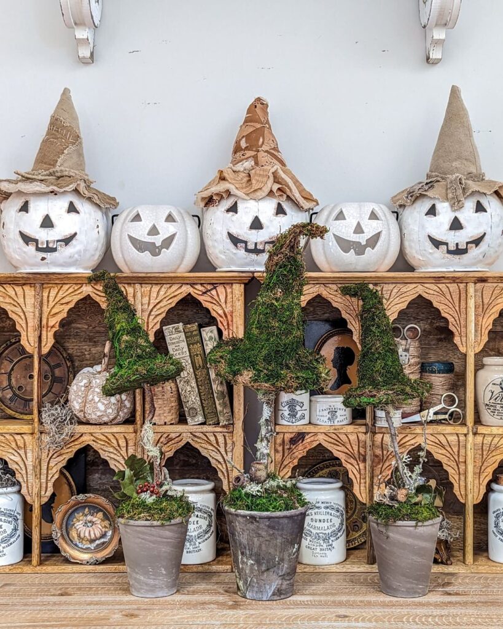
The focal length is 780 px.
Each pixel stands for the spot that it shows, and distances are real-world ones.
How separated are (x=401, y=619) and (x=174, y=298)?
4.23 ft

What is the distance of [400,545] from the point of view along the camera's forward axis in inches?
96.5

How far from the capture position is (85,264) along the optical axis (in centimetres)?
281

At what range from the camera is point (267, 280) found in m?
2.44

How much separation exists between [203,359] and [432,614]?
1.16 metres

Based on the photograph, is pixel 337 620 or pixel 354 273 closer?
pixel 337 620

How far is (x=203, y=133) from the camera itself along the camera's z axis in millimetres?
3115

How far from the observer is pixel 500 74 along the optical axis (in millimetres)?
3102

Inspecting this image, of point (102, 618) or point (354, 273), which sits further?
point (354, 273)

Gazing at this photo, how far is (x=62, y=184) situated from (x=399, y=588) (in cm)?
176

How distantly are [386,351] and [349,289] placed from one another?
10.0 inches

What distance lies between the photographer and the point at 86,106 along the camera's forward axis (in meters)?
3.12

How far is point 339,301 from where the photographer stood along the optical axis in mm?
2799

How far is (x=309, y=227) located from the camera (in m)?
2.41

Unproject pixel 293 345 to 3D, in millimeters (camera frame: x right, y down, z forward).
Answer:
(131, 96, 2402)

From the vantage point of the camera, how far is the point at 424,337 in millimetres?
3094

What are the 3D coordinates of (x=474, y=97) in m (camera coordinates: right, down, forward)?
(0.88, -0.86, 3.10)

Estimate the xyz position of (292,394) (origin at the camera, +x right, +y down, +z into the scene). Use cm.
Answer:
(14, 27, 266)

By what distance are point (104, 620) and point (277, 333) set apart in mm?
982

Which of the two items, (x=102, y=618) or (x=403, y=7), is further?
(x=403, y=7)

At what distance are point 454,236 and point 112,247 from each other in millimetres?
1225
